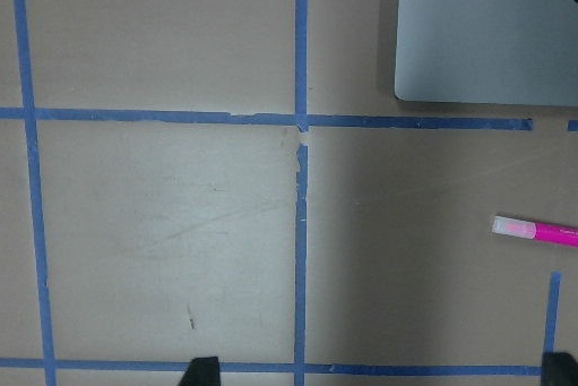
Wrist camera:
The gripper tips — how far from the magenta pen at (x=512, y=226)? Roughly 35.7 cm.
